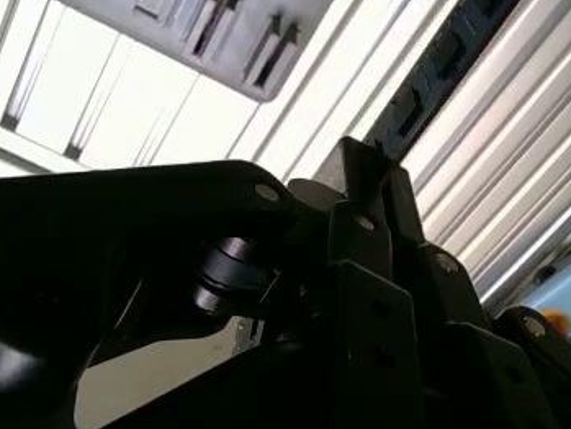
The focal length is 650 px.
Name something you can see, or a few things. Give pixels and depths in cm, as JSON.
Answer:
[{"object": "ram", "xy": [454, 48], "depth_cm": 13.6}]

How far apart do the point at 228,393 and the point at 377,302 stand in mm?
26

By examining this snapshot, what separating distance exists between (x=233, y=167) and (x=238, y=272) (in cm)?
1.9

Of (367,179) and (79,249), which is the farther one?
(367,179)

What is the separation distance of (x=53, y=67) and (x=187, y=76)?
7.5cm

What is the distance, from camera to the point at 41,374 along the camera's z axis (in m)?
0.070

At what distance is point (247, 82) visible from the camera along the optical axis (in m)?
0.344

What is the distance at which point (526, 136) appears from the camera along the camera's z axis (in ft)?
1.291

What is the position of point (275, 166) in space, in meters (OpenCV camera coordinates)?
(-0.006, -0.030, 0.408)

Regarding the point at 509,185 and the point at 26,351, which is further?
the point at 509,185

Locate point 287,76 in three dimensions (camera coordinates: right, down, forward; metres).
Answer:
(0.001, -0.079, 0.369)

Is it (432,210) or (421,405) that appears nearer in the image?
(421,405)

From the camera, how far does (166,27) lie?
35.1cm

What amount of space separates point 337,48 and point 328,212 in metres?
0.261

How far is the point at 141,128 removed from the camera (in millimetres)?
396

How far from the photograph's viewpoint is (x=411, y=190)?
14.7 cm

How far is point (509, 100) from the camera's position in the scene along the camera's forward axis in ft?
1.240

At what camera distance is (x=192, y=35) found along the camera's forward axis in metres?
0.330
